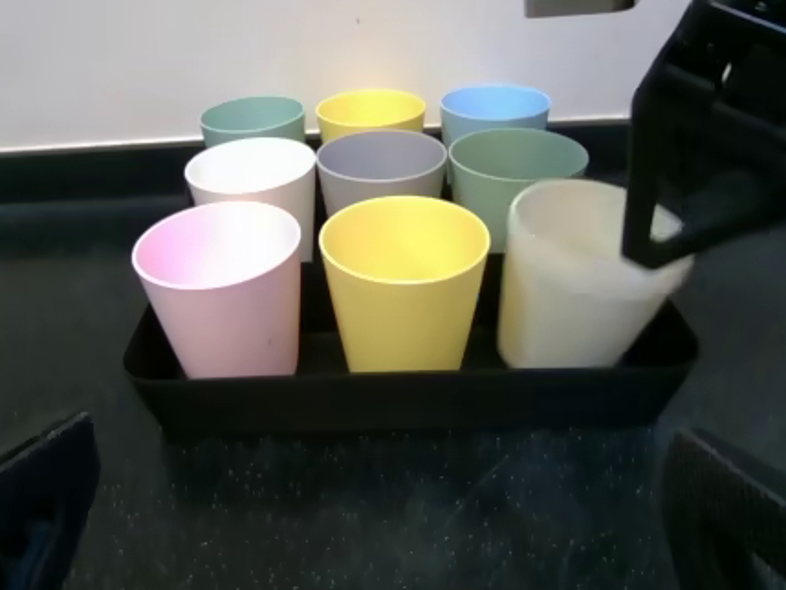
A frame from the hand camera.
(1) If this image had been mistakenly mirrored left-to-right, on which side of the pale pink cup at 215,255 would the yellow cup at 405,242 appear, left or right?
Solution: Left
(2) Poking the pale pink cup at 215,255 so it moves away from the image's vertical centre line: right or left side?
Solution: Right
